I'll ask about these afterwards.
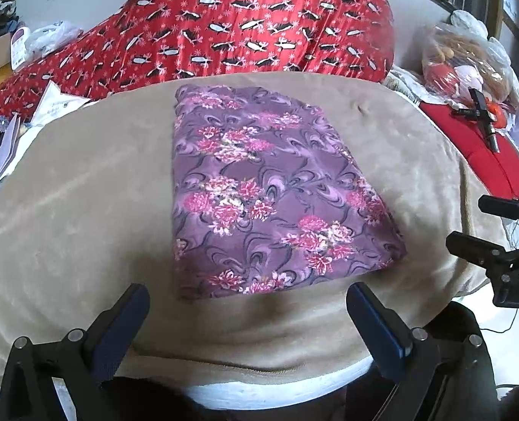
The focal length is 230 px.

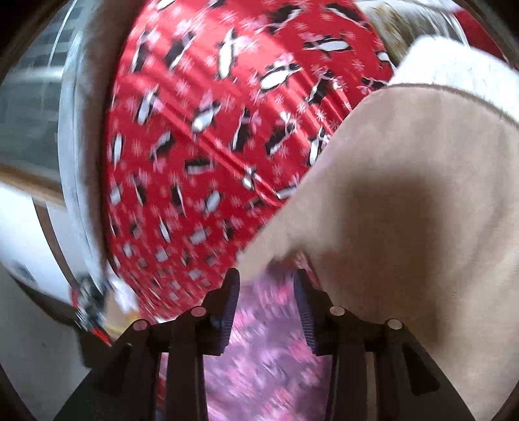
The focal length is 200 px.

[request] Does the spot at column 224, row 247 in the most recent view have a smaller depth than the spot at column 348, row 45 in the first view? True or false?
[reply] true
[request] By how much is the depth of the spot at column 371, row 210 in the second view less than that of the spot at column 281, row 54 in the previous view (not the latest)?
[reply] 393 mm
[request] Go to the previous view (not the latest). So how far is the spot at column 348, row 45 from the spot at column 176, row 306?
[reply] roughly 725 mm
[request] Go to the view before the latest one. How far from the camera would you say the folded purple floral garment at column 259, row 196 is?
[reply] roughly 231 mm
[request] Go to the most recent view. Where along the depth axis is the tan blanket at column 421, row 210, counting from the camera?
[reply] roughly 97 mm
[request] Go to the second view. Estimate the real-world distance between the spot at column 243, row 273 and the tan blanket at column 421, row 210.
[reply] roughly 240 mm
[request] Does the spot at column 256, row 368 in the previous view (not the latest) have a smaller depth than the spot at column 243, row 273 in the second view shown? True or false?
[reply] true
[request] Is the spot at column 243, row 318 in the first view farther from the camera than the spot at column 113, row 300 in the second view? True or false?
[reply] false
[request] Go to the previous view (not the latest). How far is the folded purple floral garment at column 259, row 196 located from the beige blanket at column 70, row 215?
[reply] roughly 246 mm
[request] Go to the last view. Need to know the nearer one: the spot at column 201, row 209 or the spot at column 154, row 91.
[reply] the spot at column 154, row 91
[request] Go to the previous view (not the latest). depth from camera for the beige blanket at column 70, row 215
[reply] roughly 231 mm
